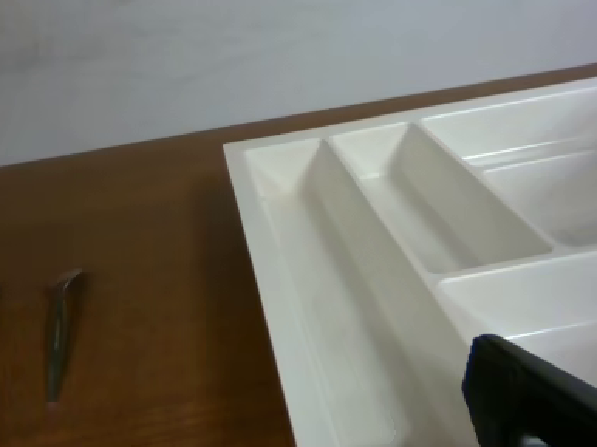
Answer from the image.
left or right for the tray near (511, 215)
=> right
Forward distance along the tool axis, fingertips to the tray near (511, 215)?
=> roughly 0.207 m
